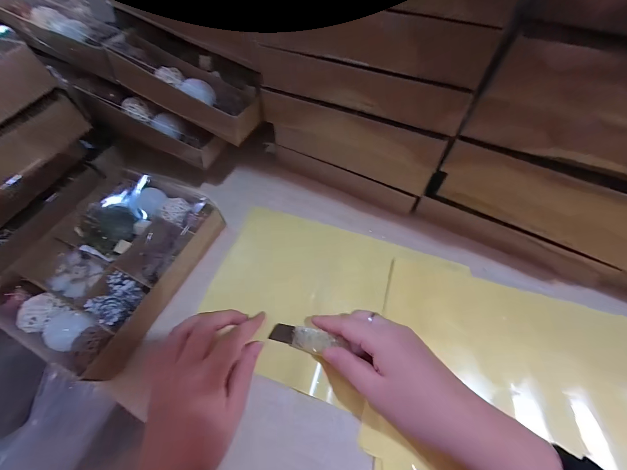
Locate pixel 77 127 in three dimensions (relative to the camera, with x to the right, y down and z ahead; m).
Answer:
(-0.286, -0.130, 0.324)

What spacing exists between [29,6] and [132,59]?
0.162 metres

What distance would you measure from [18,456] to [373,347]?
0.760 meters

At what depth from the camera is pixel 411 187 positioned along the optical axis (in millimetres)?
310

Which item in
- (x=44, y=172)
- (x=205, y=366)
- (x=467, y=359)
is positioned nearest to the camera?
(x=205, y=366)

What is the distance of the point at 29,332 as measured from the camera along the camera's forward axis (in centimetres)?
27.0

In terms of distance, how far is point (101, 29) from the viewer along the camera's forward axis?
0.308 metres

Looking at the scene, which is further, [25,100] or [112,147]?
[112,147]

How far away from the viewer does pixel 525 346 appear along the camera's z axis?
271mm

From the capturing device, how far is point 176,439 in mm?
192

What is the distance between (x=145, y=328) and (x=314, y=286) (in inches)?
7.41

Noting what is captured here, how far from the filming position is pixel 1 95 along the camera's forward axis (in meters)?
0.269

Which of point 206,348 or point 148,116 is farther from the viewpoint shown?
point 148,116

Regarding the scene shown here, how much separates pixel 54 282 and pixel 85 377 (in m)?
0.150

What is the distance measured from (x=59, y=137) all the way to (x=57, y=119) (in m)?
0.021

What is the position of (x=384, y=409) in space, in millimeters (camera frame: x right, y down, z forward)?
(53, 129, 197)

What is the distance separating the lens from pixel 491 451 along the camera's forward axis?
0.553 ft

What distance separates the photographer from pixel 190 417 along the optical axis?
0.200 metres

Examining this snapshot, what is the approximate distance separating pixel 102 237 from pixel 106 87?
0.188m

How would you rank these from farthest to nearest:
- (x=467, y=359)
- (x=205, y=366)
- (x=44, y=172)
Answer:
(x=44, y=172) → (x=467, y=359) → (x=205, y=366)

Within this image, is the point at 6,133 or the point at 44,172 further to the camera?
the point at 44,172

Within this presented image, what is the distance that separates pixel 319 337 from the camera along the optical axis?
0.861 feet

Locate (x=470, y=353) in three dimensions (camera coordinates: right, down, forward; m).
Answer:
(0.160, 0.120, 0.271)
